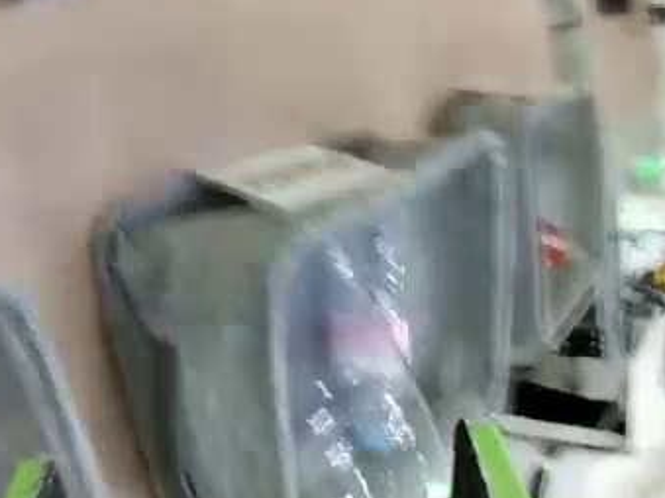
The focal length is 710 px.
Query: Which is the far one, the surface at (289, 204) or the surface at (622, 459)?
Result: the surface at (622, 459)
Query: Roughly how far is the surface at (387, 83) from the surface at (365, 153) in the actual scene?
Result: 0.088 m
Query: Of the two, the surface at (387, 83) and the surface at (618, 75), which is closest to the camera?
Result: the surface at (387, 83)
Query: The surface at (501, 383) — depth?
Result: 0.564 m
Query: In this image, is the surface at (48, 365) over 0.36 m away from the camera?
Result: no
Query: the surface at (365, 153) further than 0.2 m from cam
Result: yes
